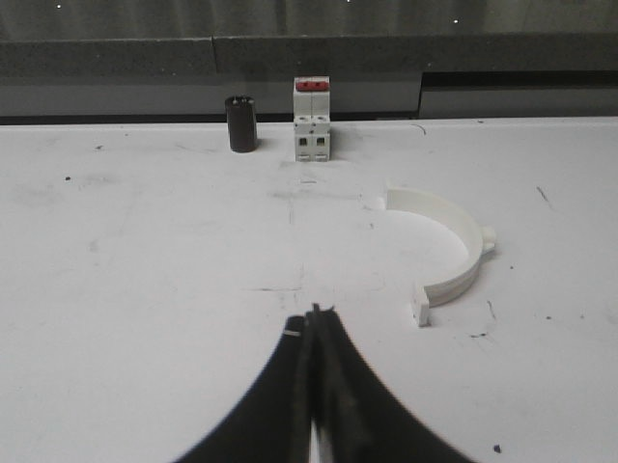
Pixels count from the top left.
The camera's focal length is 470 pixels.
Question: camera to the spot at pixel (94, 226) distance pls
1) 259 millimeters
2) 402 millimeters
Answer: 2

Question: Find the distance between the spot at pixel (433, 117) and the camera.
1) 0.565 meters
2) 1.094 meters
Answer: 1

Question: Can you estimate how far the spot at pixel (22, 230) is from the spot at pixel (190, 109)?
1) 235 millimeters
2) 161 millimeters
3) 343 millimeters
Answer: 1

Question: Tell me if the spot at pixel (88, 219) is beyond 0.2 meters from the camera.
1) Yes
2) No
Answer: 1

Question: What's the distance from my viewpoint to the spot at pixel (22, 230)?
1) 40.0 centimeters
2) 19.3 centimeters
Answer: 1

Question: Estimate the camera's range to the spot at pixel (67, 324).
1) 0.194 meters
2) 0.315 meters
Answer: 2

